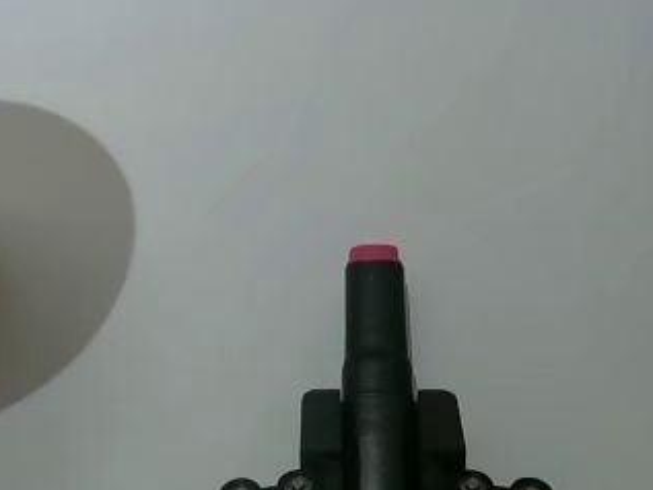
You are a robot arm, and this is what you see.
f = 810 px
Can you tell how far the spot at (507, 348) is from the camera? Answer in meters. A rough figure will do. Maybe 0.18 meters.
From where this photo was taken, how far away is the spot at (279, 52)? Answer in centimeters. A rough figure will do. 22 centimeters from the camera.
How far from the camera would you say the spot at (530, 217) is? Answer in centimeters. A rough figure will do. Its depth is about 19 centimeters.
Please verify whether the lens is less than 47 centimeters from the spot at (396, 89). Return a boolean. true
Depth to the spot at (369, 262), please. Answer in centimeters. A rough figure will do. Depth: 17 centimeters.
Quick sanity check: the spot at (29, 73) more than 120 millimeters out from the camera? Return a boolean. true
